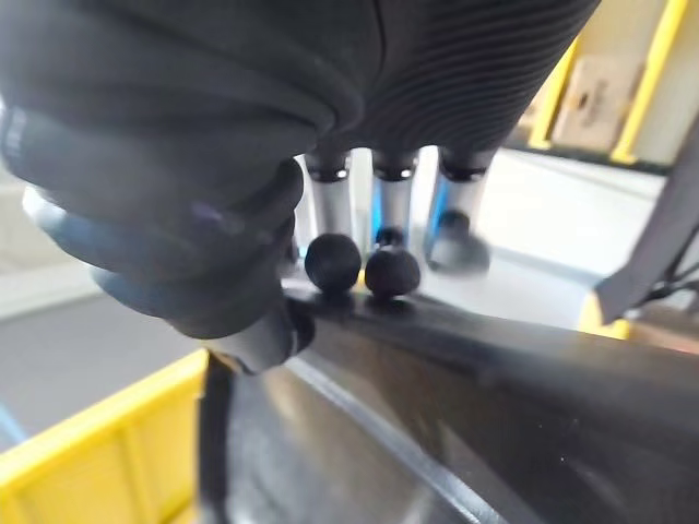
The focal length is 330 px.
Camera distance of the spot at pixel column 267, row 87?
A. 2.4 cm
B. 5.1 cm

B

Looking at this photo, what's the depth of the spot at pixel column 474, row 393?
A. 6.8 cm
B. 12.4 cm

A

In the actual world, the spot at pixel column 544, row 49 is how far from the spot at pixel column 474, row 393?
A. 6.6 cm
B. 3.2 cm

A

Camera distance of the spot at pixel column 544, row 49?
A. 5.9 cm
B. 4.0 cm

A

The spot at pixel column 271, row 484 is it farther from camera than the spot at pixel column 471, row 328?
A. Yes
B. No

A

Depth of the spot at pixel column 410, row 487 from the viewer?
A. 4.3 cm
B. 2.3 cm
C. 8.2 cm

C

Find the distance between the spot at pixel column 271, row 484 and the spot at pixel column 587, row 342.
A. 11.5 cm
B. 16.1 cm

A

